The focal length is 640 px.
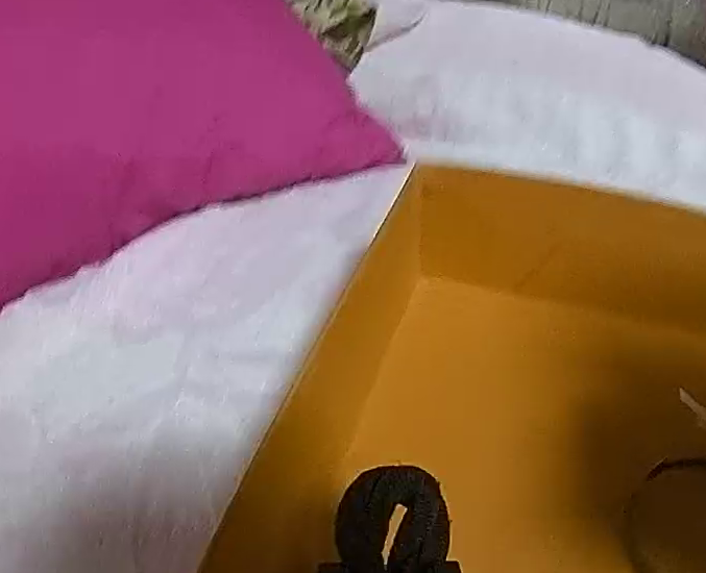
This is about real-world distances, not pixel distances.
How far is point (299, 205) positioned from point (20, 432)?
221mm

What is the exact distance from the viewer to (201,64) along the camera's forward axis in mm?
374

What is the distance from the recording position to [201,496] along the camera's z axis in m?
0.212

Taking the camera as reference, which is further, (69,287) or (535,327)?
(69,287)

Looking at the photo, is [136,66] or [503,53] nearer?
[136,66]

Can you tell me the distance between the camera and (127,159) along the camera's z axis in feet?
1.096

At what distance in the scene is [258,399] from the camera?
0.253 metres

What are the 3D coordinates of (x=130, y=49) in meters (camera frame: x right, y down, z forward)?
(-0.130, -0.145, 0.348)

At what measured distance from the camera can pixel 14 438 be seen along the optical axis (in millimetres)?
236

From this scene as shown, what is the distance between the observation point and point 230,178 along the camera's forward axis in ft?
1.248

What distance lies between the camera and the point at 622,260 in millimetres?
254

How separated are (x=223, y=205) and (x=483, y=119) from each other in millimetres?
256

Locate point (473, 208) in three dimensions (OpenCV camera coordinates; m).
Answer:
(0.050, -0.033, 0.264)

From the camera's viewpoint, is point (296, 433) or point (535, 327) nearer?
point (296, 433)

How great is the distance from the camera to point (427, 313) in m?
0.276

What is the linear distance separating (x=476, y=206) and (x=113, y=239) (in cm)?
19.9

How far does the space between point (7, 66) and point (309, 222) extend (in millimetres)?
201

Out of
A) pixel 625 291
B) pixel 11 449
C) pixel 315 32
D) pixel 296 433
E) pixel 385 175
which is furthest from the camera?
pixel 315 32

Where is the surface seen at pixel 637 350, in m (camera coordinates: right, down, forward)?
(0.120, 0.024, 0.252)

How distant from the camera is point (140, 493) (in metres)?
0.213

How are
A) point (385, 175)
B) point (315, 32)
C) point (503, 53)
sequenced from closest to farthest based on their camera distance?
point (385, 175), point (315, 32), point (503, 53)

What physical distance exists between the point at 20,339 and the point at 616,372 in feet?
0.901

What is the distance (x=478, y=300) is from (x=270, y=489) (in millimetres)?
156
